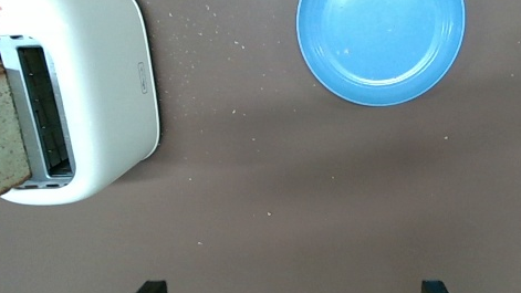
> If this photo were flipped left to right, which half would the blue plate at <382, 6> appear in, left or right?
left
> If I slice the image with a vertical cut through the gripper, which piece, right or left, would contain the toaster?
left
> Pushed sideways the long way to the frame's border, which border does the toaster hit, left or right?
right
